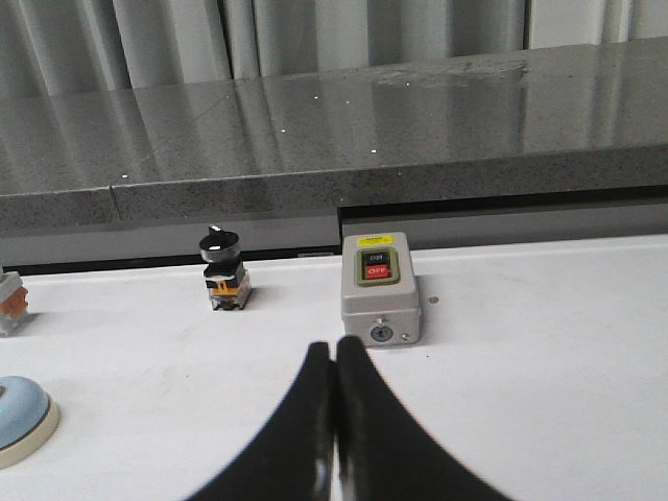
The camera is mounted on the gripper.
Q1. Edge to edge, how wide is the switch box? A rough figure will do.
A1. 56 mm

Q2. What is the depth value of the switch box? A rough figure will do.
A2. 378 mm

